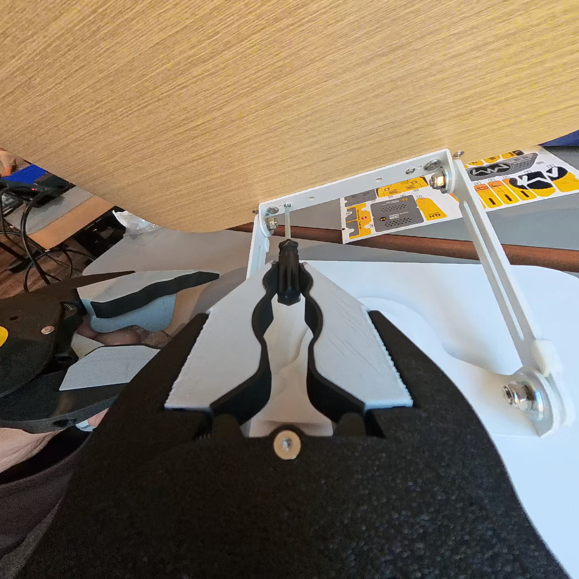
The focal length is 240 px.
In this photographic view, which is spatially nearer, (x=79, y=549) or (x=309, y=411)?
(x=79, y=549)

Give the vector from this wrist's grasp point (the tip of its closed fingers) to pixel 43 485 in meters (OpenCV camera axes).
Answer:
(-0.181, 0.158, 0.026)

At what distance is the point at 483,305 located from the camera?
0.150m

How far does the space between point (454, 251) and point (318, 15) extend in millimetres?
172

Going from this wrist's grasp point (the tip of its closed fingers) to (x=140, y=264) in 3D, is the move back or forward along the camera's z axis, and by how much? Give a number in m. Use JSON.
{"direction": "forward", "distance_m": 0.220}

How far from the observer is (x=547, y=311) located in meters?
0.136

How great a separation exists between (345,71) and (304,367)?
0.159 m

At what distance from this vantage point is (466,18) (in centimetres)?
9.4

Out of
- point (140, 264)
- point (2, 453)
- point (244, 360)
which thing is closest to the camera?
point (244, 360)

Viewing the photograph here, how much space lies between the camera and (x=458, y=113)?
134 mm

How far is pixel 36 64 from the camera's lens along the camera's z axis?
100mm

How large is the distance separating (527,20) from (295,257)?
5.29 inches

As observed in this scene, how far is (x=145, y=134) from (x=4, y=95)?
5.5 cm

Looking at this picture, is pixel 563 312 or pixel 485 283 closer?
pixel 563 312

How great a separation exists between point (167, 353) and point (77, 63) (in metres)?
0.127

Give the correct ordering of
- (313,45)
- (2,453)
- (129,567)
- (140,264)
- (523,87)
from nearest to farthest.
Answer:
1. (129,567)
2. (313,45)
3. (523,87)
4. (2,453)
5. (140,264)

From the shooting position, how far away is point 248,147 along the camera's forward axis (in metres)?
0.149

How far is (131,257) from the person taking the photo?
0.404m

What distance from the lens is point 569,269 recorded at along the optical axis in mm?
154

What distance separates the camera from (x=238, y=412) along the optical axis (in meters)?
0.068

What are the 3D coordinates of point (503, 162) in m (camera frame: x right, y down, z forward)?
(0.209, -0.124, 0.237)

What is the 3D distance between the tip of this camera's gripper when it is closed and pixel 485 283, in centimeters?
12.9

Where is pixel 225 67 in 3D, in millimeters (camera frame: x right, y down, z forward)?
(-28, -97, 106)

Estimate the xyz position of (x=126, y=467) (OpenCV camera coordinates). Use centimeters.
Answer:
(-3.4, 3.8, 5.1)

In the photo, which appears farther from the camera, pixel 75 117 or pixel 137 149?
pixel 137 149

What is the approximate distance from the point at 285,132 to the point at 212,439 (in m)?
0.151

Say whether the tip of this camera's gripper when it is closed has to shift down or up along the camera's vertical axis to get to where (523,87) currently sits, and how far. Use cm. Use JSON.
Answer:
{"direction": "up", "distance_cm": 8.7}
